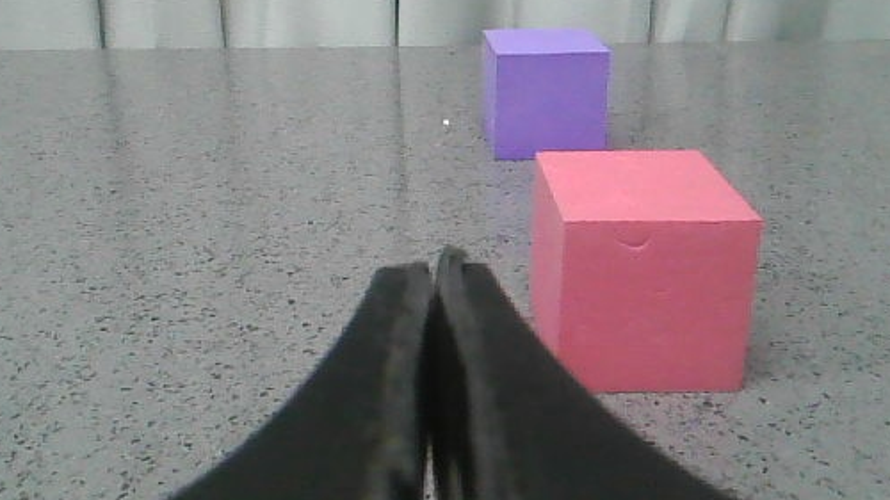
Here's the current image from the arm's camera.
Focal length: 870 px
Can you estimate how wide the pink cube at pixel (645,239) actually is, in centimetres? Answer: 7.6cm
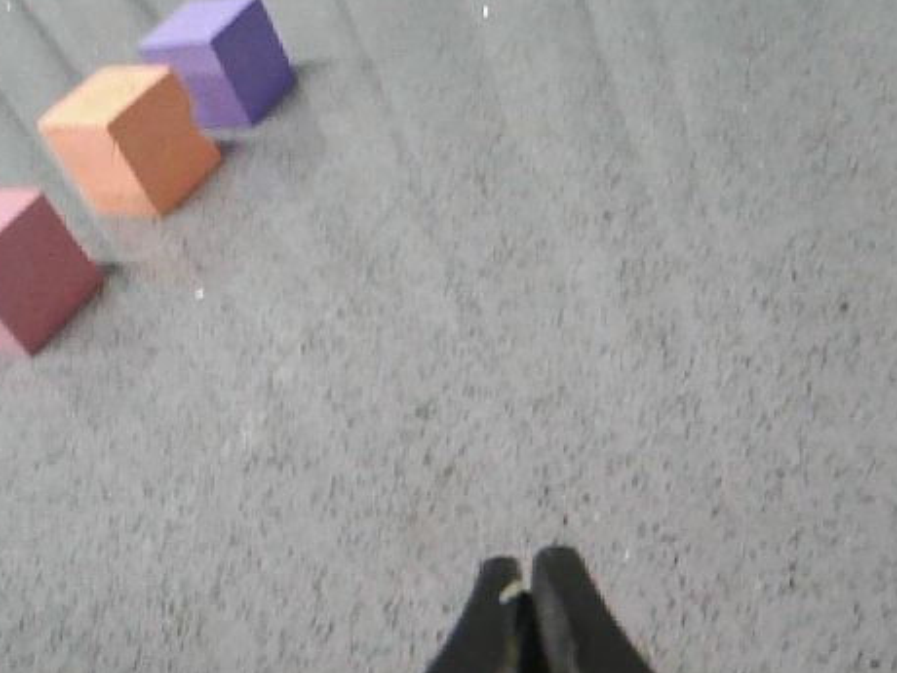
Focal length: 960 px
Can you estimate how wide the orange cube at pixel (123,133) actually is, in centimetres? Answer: 8.5cm
